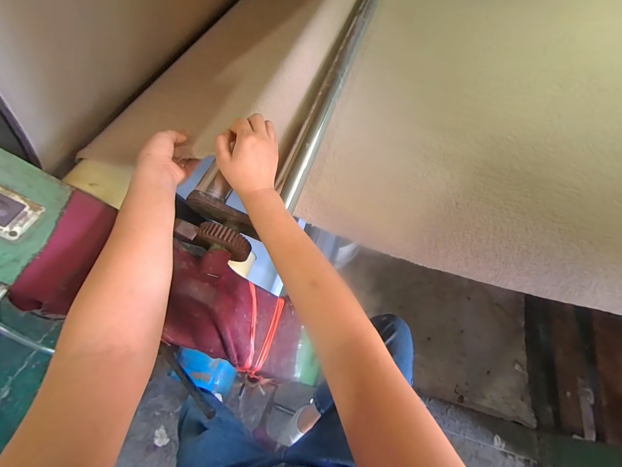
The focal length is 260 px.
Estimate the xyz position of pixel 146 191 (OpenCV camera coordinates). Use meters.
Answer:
(-0.213, -0.054, 0.339)

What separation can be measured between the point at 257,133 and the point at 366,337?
30.5cm

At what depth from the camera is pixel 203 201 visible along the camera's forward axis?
1.243ft

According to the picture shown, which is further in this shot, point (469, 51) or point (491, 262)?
point (469, 51)

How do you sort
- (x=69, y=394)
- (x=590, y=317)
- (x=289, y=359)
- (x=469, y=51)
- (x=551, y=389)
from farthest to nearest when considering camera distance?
1. (x=590, y=317)
2. (x=551, y=389)
3. (x=469, y=51)
4. (x=289, y=359)
5. (x=69, y=394)

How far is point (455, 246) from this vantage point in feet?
1.755

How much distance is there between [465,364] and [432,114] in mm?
1443

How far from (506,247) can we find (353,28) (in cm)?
67.7

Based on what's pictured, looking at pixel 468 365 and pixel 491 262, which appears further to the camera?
pixel 468 365

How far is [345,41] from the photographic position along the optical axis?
68.8cm

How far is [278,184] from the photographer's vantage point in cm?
44.9

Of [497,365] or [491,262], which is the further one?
[497,365]

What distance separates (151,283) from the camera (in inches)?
11.35

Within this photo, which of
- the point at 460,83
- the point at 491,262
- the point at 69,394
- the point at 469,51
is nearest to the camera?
the point at 69,394

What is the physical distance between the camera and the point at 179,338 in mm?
358

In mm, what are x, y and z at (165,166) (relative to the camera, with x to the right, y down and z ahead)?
(-207, -95, 372)

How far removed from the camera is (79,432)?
20.1 centimetres

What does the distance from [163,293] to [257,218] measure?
146 mm

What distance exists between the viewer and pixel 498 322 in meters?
1.571

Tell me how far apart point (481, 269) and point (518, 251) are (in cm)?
7.5

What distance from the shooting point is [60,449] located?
193 millimetres

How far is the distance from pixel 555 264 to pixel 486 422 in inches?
48.49

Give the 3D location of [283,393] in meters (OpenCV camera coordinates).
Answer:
(-0.143, 0.827, 1.354)
